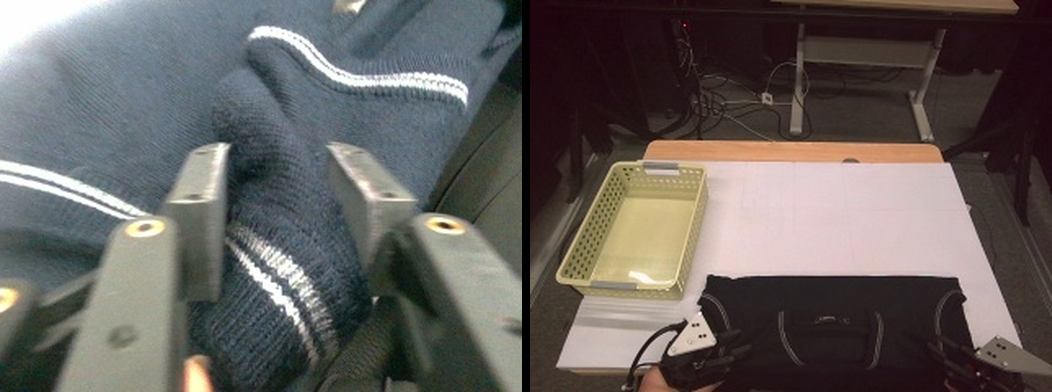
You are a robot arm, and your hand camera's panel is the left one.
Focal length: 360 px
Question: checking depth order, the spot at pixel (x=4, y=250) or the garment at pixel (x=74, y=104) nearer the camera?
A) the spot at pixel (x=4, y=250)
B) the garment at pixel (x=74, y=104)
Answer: A)

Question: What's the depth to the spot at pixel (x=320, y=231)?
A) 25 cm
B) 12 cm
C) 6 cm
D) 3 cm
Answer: B)

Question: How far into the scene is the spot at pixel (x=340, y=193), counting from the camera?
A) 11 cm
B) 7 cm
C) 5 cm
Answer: A)

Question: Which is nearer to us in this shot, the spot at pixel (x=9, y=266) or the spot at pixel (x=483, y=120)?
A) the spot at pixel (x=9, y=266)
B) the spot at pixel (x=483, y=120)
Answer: A)

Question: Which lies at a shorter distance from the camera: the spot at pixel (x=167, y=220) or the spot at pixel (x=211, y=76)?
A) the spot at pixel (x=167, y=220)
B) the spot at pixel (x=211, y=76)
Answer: A)

